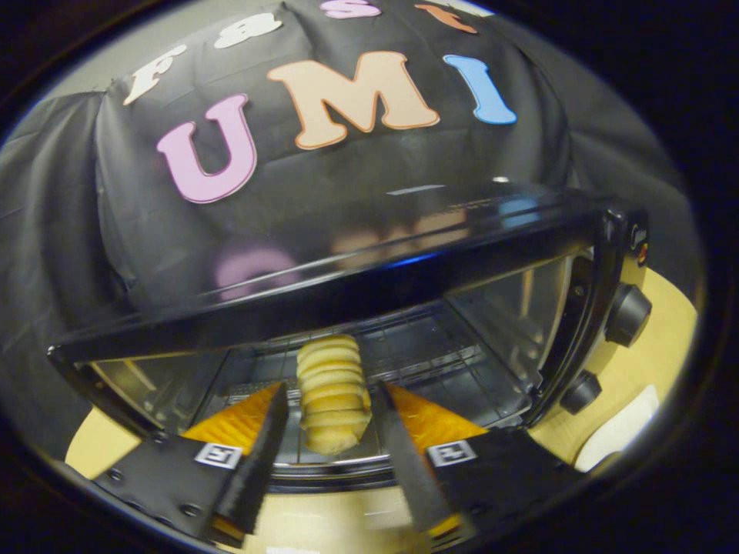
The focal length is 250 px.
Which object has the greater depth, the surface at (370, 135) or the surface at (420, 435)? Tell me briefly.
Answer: The more distant is the surface at (370, 135).
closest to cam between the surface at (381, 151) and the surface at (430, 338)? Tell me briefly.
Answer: Looks like the surface at (430, 338).
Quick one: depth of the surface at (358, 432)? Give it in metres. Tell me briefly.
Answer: 0.115 m, roughly.
